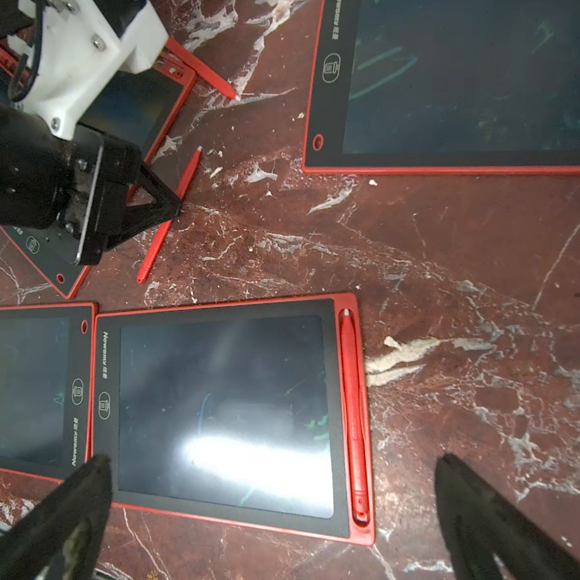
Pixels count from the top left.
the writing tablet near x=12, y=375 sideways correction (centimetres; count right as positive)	-25
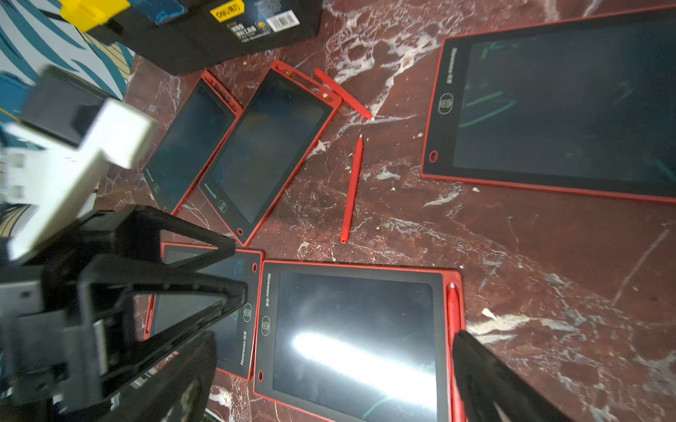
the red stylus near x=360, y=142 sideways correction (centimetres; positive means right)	3
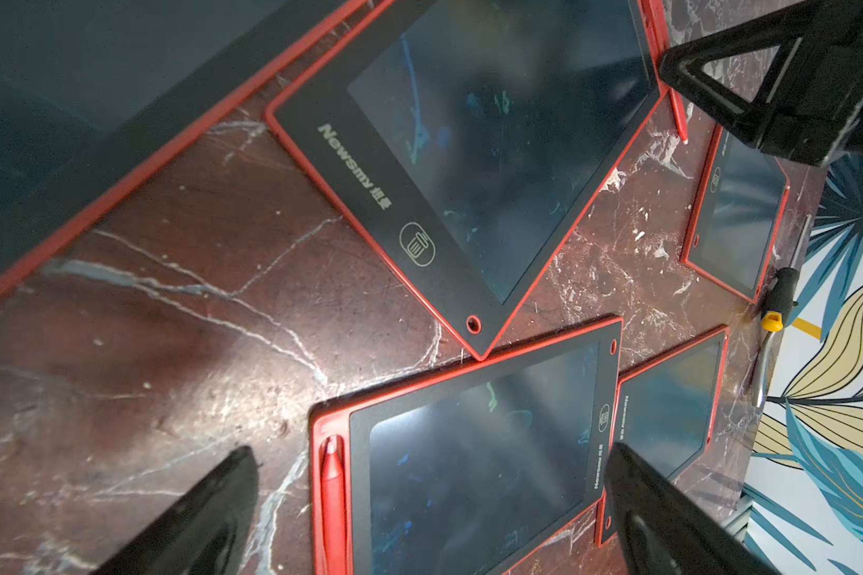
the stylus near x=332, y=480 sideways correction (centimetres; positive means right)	-4
